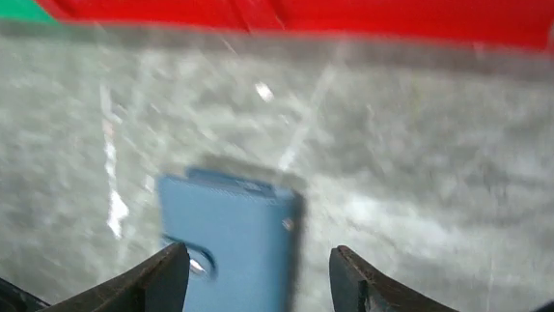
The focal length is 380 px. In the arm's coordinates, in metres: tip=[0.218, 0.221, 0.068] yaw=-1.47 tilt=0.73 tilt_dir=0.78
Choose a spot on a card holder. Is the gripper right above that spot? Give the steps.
Card holder: at (235, 222)
Going straight down, the gripper lands at: (323, 205)
Error right in the image ~ -0.040 m
Error up in the image ~ -0.011 m
Image right, in the arm's axes = (cos(yaw), sin(yaw)) = (cos(-1.47), sin(-1.47)) = (0.101, -0.995)
Image up, in the arm's axes = (-sin(yaw), cos(yaw)) = (0.995, 0.101)
Move = error right * image right + error up * image up = -0.040 * (0.101, -0.995) + (-0.011) * (0.995, 0.101) = (-0.015, 0.039) m
New position = tip + move = (0.218, 0.221) + (-0.015, 0.039) = (0.203, 0.260) m
Length of the move = sqrt((-0.015)**2 + 0.039**2) = 0.042 m
Lined up (within 0.02 m)? 0.042 >= 0.02, so no
